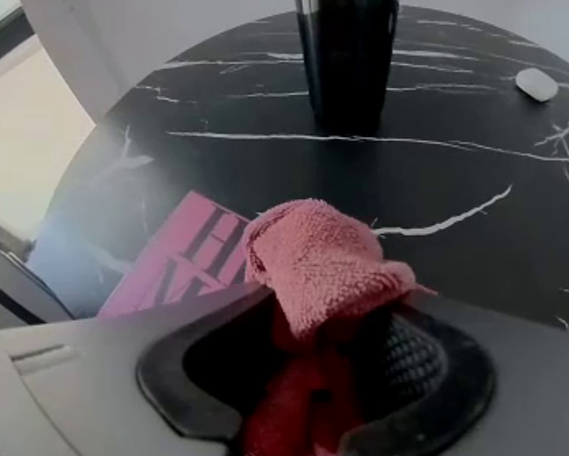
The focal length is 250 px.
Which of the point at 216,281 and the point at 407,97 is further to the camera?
the point at 407,97

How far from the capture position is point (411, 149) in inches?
7.19

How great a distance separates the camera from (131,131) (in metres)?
0.263

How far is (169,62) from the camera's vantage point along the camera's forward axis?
0.341 meters

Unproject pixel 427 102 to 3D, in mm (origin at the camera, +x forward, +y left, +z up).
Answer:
(203, -147, 123)

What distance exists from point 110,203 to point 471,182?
0.317 metres

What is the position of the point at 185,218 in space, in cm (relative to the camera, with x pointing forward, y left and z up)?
(15.5, 6.2, 0.5)

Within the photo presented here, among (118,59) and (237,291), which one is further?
(118,59)

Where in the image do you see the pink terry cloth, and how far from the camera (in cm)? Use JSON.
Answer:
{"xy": [314, 257], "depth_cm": 8.0}

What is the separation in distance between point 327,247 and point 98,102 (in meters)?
0.717

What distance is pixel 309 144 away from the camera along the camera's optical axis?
204 millimetres

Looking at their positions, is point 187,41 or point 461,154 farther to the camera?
point 187,41

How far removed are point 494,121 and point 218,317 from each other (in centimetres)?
27.9

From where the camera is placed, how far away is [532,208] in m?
0.137

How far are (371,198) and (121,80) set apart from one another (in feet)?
2.164

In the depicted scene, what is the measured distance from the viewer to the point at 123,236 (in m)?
0.196

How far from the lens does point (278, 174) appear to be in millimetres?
196

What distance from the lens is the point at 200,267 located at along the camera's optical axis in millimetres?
138
